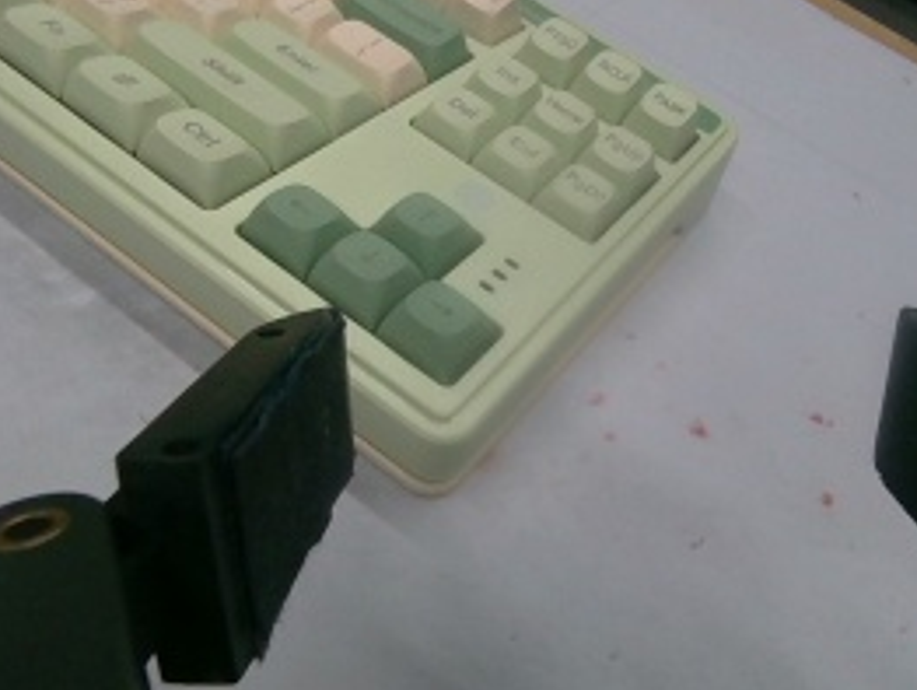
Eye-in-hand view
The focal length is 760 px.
[request] Is the 5 centimetres opening of the gripper too small for the Ctrl key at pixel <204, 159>?
[reply] no
[request] If the Ctrl key at pixel <204, 159> had to go to where the keyboard at pixel <323, 124> is, what would the move be in the camera's left/right, up/down and forward/back directions?
[reply] right: 1.8 centimetres, up: 1.4 centimetres, forward: 2.4 centimetres
